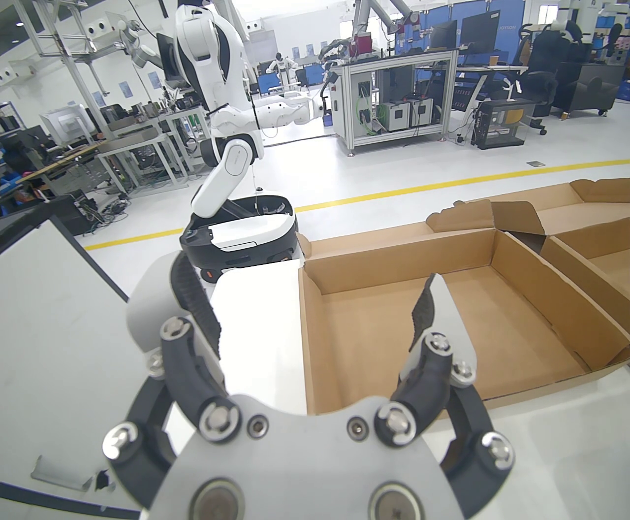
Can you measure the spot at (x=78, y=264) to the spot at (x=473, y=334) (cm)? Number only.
67.2
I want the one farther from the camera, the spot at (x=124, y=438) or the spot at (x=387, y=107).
spot at (x=387, y=107)
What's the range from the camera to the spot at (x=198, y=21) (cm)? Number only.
77.5
